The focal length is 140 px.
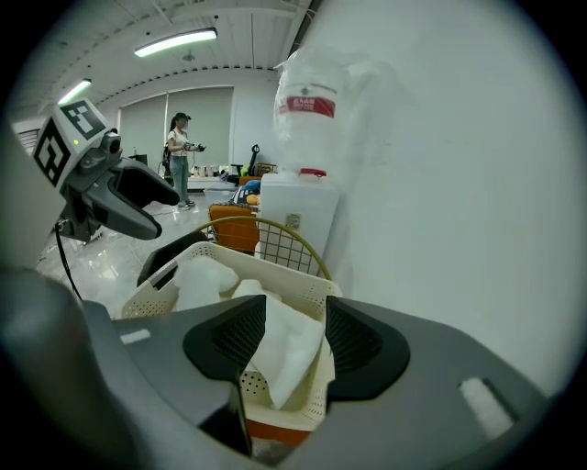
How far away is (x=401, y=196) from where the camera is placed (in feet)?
0.86

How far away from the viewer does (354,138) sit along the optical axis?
40.3cm

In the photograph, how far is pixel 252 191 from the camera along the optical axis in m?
1.98

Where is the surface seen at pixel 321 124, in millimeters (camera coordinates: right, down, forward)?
(87, -343, 382)

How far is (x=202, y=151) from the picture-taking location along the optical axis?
6.309ft

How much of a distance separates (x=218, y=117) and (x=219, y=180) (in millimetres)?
1452

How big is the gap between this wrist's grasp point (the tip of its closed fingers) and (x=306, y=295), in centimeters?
22.3

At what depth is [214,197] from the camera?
2364 mm

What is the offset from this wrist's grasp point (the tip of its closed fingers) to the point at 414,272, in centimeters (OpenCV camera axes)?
(25.5, 3.6, 12.1)

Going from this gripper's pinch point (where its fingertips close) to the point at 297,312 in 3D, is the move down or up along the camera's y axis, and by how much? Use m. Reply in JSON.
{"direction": "down", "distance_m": 0.119}

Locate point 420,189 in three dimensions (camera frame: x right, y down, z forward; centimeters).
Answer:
(25.3, -8.0, 21.4)

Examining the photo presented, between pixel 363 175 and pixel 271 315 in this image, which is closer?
pixel 271 315

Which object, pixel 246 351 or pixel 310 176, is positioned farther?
pixel 310 176

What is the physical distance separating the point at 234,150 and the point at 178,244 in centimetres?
317.6

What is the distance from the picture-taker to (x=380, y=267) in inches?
12.67

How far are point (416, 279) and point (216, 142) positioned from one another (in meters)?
3.76

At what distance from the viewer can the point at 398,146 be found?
0.821ft

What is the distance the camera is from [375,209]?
1.120ft

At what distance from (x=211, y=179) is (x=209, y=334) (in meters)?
3.58

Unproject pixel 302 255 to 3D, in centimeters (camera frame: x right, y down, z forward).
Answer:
(2.3, 8.0, 41.7)

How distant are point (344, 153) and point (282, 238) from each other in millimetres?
389

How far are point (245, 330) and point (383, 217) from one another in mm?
366

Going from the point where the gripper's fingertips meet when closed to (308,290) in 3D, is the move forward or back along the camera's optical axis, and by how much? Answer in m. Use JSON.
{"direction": "forward", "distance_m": 0.192}

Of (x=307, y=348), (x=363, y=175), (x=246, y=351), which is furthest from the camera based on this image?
(x=363, y=175)

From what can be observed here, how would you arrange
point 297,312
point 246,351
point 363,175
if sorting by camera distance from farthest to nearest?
point 363,175 > point 297,312 > point 246,351

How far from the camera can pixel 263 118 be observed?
8.178 ft

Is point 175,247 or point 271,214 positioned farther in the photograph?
point 271,214
